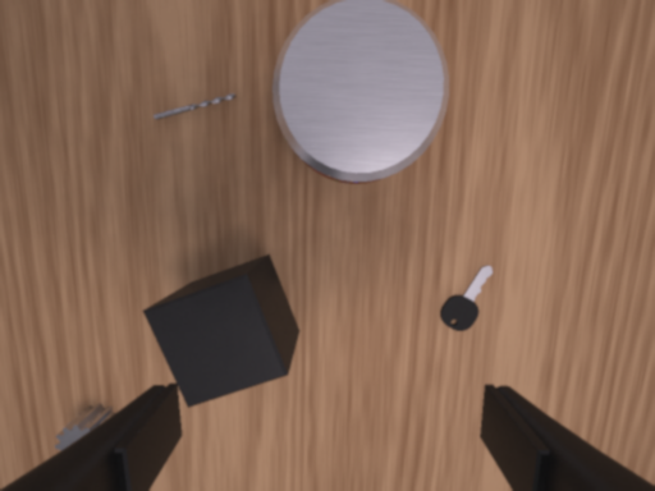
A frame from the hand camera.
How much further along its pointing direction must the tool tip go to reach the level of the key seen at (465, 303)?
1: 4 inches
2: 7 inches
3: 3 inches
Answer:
1: 4 inches
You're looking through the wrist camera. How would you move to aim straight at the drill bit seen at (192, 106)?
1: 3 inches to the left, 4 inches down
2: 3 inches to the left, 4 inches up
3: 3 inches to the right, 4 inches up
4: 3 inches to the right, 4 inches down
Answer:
2: 3 inches to the left, 4 inches up
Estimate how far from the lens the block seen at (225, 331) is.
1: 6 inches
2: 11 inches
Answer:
1: 6 inches
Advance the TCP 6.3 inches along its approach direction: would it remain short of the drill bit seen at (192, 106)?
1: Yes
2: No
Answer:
2: No
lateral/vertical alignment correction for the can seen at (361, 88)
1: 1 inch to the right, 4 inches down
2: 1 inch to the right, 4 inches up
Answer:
2: 1 inch to the right, 4 inches up
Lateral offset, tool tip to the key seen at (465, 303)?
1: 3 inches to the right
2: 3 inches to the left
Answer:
1: 3 inches to the right
